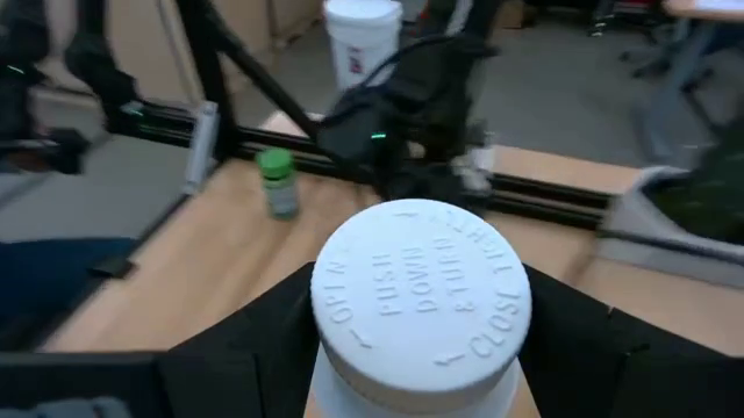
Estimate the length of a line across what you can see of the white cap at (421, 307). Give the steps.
Real size ~ 4.7 cm
Edges: (313, 307), (530, 307)
Size in pixels = 530 - 313 = 217 px
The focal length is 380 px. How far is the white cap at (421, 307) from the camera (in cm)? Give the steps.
Distance from the camera = focal length * real size / size in pixels = 380 * 4.7 / 217 = 8.2 cm
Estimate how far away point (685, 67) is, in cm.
217.8
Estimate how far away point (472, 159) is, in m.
0.62
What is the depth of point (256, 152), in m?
0.66
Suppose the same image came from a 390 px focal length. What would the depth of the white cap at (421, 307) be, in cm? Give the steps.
Distance from the camera = focal length * real size / size in pixels = 390 * 4.7 / 217 = 8.4 cm
